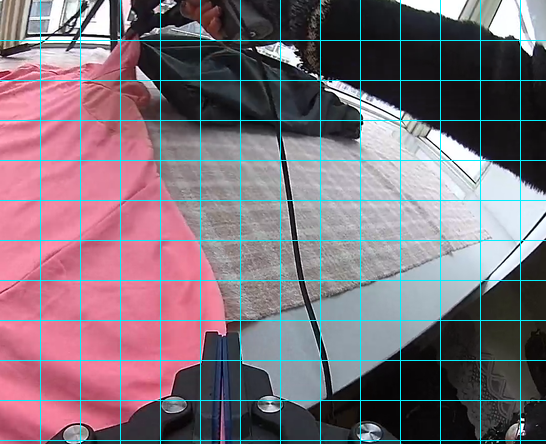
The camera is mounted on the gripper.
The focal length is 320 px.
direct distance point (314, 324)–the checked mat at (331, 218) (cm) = 17
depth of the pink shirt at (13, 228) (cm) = 17
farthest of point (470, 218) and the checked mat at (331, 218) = point (470, 218)
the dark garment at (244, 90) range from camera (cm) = 47
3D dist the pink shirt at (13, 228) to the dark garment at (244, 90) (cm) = 39
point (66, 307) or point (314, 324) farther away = point (314, 324)
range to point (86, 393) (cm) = 13
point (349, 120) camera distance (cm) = 65
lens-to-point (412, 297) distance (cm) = 34
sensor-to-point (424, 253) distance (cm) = 44
